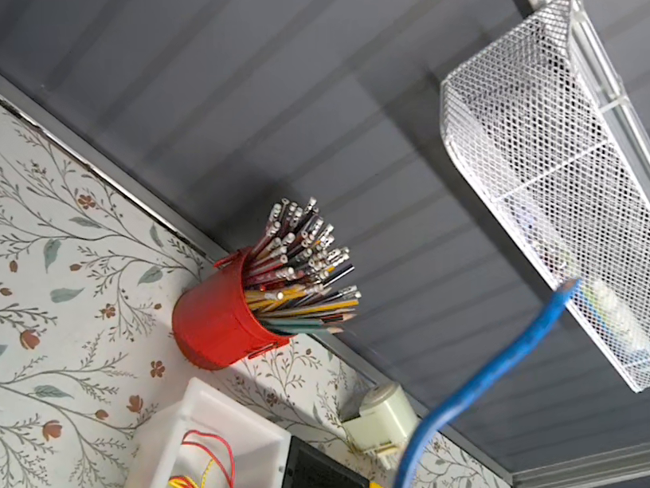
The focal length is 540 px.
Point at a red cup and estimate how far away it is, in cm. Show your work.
Location: (217, 332)
Edge pixels: (204, 281), (242, 359)
Apparent size = sqrt((242 - 204)^2 + (359 - 281)^2) = 87 px
Physical size ≈ 8.4 cm
Depth = focal length * physical size / apparent size = 540 * 8.4 / 87 = 52.1 cm
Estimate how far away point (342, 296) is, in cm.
56.2
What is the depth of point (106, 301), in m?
0.523
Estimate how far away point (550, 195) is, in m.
0.423
